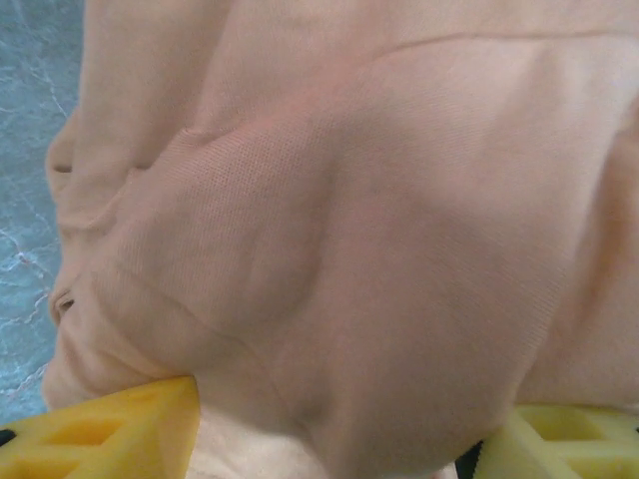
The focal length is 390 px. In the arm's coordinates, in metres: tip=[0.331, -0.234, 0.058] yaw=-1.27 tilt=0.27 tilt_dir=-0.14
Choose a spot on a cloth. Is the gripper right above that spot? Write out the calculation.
Cloth: at (353, 214)
Where the gripper would land: (319, 385)
Gap right in the image ≈ 0.005 m
Gap up in the image ≈ 0.043 m
Image right, in the arm's axes = (cos(yaw), sin(yaw)) = (cos(-1.27), sin(-1.27)) = (0.296, -0.955)
Image up, in the arm's axes = (-sin(yaw), cos(yaw)) = (0.955, 0.296)
Move = gap right × image right + gap up × image up = 0.005 × (0.296, -0.955) + 0.043 × (0.955, 0.296) = (0.043, 0.008) m
Target = tip + move = (0.331, -0.234) + (0.043, 0.008) = (0.374, -0.226) m
Length of the move = √(0.043² + 0.008²) = 0.044 m
Lined up (within 0.02 m)? 0.044 ≥ 0.02, so no
